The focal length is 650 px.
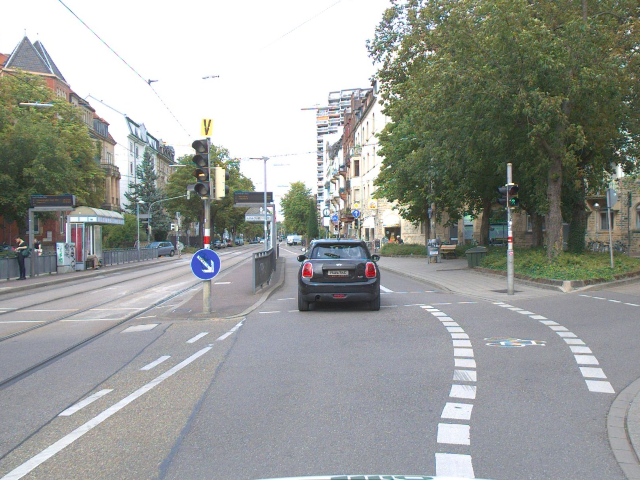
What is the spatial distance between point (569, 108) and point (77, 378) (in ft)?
59.6

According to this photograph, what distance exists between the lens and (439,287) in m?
20.9

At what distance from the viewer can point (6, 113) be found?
54.8 meters

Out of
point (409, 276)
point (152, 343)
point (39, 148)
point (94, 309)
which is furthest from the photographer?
point (39, 148)

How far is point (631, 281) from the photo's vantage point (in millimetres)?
19800

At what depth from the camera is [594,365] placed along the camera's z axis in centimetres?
764

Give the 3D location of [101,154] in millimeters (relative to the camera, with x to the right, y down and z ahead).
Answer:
(-24402, -9116, 73174)

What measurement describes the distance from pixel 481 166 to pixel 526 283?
657 cm

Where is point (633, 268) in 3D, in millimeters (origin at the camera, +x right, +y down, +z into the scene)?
(10722, 917, 21642)

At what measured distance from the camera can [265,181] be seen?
73.8 ft

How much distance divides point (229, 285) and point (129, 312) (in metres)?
5.60

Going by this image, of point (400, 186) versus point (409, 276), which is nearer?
point (409, 276)

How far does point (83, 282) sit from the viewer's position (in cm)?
2503

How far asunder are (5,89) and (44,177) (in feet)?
42.4

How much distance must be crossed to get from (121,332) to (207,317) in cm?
188

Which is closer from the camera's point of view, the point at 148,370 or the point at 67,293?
the point at 148,370

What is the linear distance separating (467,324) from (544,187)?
12.6 meters

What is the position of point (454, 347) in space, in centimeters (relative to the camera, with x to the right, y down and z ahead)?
(184, 140, 875)

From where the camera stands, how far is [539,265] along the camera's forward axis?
20026 millimetres

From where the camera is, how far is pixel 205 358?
8.27 meters

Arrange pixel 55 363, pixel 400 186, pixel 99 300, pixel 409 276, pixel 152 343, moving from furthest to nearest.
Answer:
pixel 400 186, pixel 409 276, pixel 99 300, pixel 152 343, pixel 55 363

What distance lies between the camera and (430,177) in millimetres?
28766
